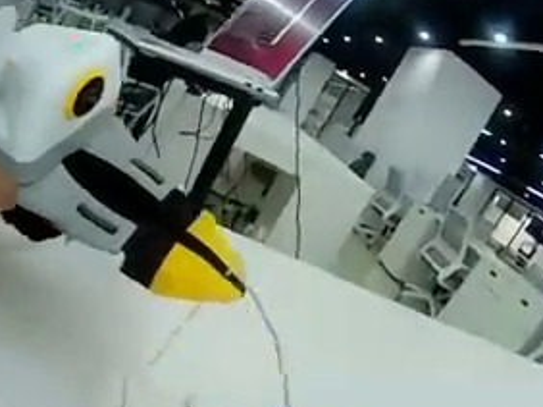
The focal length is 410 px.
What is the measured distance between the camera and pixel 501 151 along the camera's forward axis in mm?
5328

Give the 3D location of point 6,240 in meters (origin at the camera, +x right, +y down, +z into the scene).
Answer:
(-0.218, 0.024, 0.283)

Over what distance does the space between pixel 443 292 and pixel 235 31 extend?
9.902 ft

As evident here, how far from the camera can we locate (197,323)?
1.082ft

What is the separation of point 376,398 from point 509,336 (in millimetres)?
2437

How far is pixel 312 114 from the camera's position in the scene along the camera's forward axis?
219.95 inches

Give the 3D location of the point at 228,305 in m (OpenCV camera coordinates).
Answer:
(-0.042, 0.098, 0.382)

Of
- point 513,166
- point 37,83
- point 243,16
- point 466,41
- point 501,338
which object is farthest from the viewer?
point 513,166

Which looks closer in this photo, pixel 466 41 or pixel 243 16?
pixel 243 16

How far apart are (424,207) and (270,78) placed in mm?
3277

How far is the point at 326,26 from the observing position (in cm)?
67.9

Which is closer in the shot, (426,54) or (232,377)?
(232,377)

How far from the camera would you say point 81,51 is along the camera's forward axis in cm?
17.0

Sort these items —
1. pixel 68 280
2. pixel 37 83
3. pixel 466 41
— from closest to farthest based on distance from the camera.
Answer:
pixel 37 83 → pixel 68 280 → pixel 466 41

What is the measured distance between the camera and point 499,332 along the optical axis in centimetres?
229.8

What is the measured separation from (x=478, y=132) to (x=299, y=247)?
3.64 m

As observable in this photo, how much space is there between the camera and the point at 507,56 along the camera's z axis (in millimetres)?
3896

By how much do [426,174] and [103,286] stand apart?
15.592ft

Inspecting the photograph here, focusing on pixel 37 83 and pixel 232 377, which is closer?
pixel 37 83

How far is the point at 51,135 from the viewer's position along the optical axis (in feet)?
0.59

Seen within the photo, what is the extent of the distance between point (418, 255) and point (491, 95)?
264.2 centimetres

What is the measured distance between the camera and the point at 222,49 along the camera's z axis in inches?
34.36

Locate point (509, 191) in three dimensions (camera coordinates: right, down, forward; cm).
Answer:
(347.9, -24.6, 526.6)
